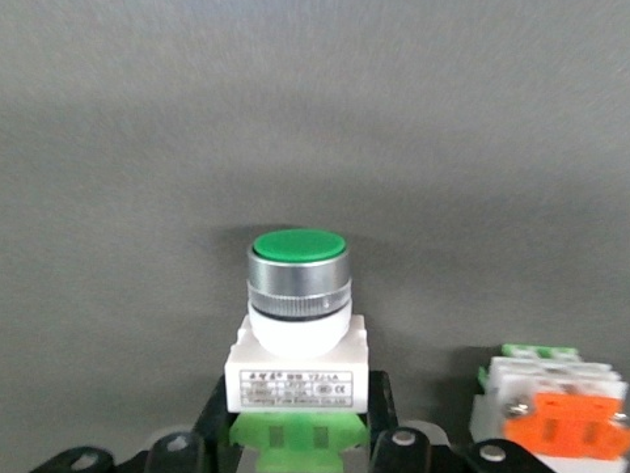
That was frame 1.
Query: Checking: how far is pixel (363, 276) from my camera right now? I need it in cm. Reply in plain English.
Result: Roughly 15.9 centimeters.
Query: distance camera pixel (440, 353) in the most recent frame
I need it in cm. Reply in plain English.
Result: Estimated at 16.5 centimeters.
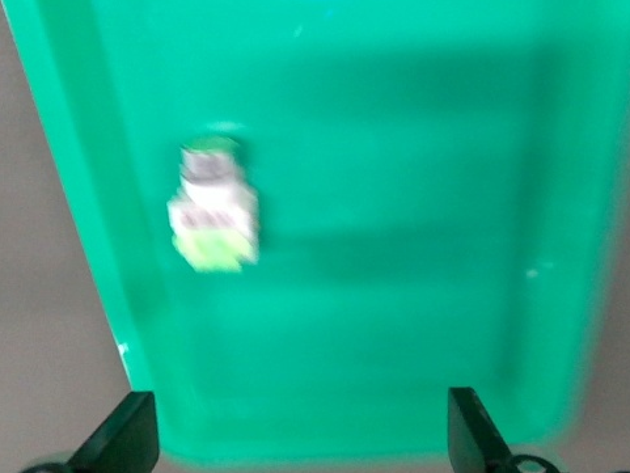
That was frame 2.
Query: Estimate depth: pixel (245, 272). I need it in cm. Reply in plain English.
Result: Estimated at 29.1 centimeters.
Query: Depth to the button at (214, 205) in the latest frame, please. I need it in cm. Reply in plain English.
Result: 24.4 centimeters, roughly.
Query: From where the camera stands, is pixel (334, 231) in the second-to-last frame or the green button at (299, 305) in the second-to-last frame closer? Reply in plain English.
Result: Pretty sure it's the green button at (299, 305) in the second-to-last frame.
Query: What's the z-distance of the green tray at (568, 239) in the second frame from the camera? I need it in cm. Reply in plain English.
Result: 25.5 centimeters, roughly.
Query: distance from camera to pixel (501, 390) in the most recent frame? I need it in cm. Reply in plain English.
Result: Estimated at 32.5 centimeters.
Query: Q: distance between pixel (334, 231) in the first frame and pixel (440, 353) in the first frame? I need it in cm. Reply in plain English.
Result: Best guess: 5.4 centimeters.
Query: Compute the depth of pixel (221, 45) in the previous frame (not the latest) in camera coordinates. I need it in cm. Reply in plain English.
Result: Roughly 14.1 centimeters.
